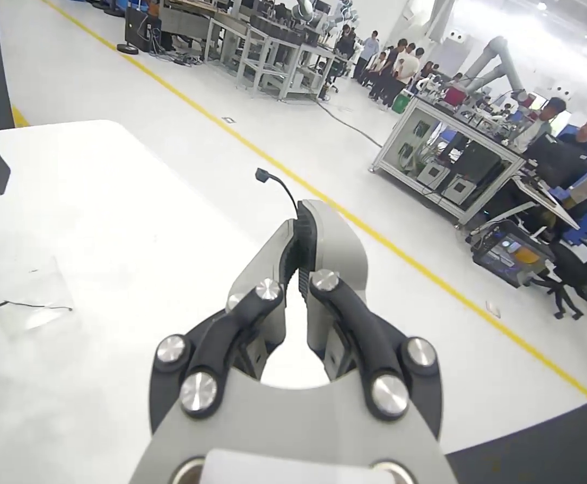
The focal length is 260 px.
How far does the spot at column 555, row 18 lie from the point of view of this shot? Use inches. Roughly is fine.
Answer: 173 inches
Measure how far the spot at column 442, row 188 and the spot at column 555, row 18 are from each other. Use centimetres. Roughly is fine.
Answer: 567 centimetres
